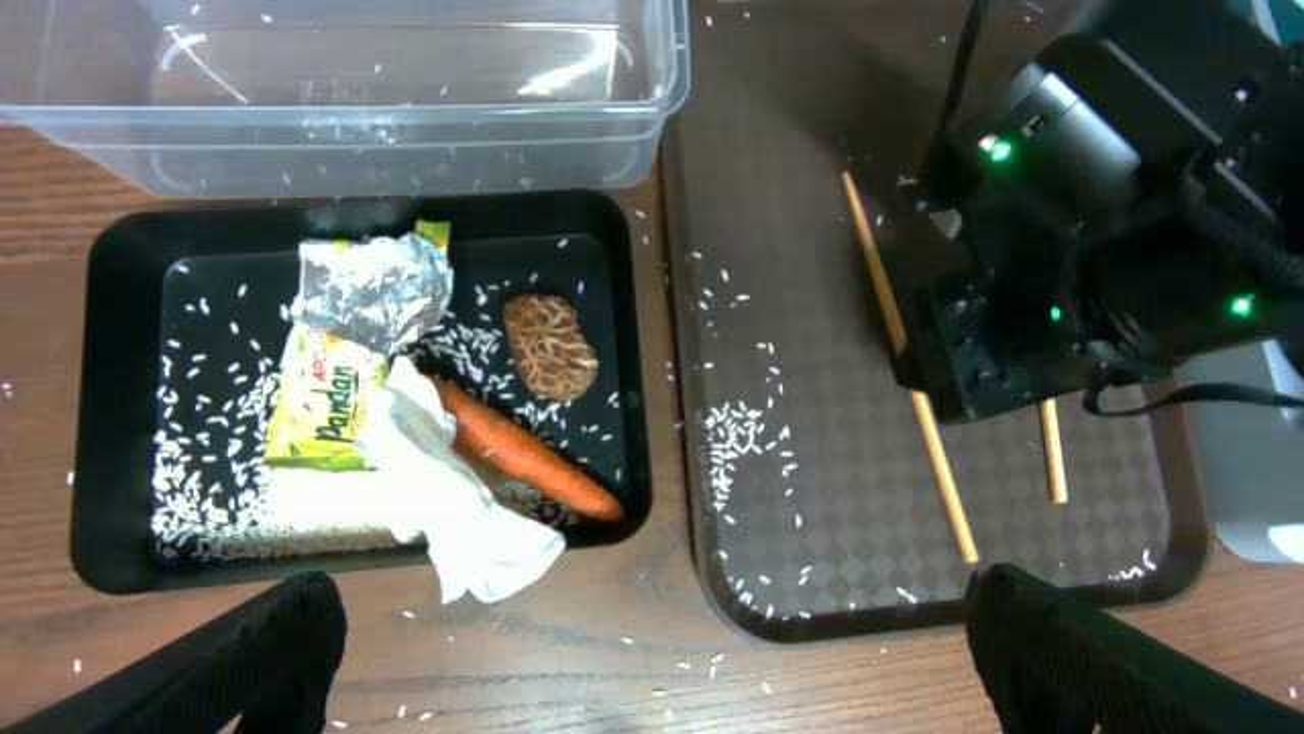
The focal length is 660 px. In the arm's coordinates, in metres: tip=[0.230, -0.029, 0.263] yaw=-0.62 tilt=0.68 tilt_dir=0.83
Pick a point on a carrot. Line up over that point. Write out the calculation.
Carrot: at (496, 441)
Where the gripper would land: (606, 537)
Error right in the image ≈ -0.057 m
Error up in the image ≈ 0.048 m
Image right, in the arm's axes = (cos(yaw), sin(yaw)) = (cos(-0.62), sin(-0.62)) = (0.814, -0.581)
Image up, in the arm's axes = (-sin(yaw), cos(yaw)) = (0.581, 0.814)
Move = error right * image right + error up * image up = -0.057 * (0.814, -0.581) + 0.048 * (0.581, 0.814) = (-0.019, 0.072) m
New position = tip + move = (0.230, -0.029) + (-0.019, 0.072) = (0.211, 0.043) m
Length of the move = sqrt((-0.019)^2 + 0.072^2) = 0.074 m
Lined up already (within 0.02 m)? 0.074 >= 0.02, so no
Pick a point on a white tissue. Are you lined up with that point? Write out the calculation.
White tissue: at (496, 549)
Where the gripper would land: (606, 537)
Error right in the image ≈ -0.049 m
Error up in the image ≈ -0.003 m
Image right, in the arm's axes = (cos(yaw), sin(yaw)) = (cos(-0.62), sin(-0.62)) = (0.814, -0.581)
Image up, in the arm's axes = (-sin(yaw), cos(yaw)) = (0.581, 0.814)
Move = error right * image right + error up * image up = -0.049 * (0.814, -0.581) + (-0.003) * (0.581, 0.814) = (-0.042, 0.026) m
New position = tip + move = (0.230, -0.029) + (-0.042, 0.026) = (0.188, -0.003) m
Length of the move = sqrt((-0.042)^2 + 0.026^2) = 0.049 m
Lined up (within 0.02 m)? 0.049 >= 0.02, so no
